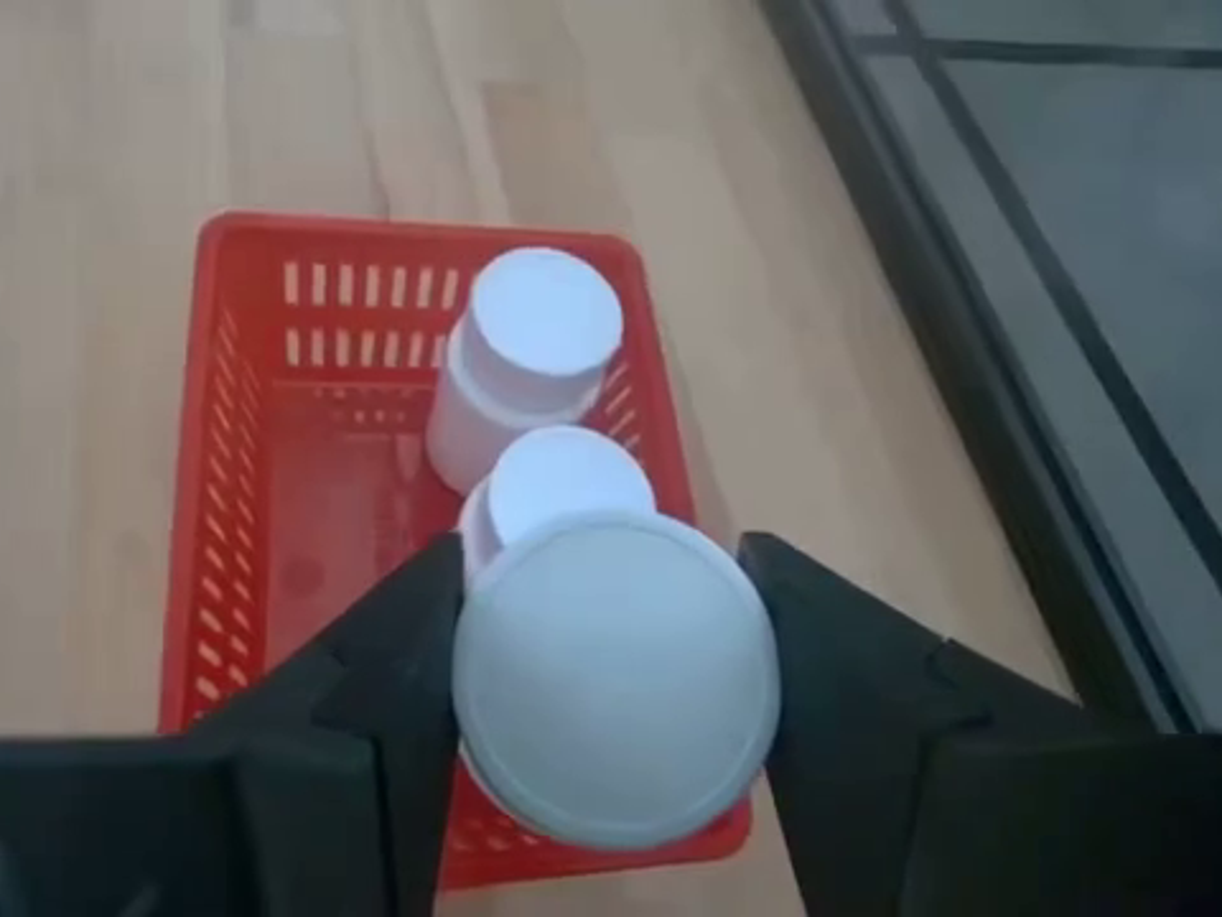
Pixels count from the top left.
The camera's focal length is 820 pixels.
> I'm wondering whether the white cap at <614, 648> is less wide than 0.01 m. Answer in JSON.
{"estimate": false}
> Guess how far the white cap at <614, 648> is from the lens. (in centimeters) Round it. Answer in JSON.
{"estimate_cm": 9}
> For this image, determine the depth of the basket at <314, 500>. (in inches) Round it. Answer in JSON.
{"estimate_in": 9}
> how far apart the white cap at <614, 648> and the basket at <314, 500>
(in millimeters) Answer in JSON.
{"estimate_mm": 159}
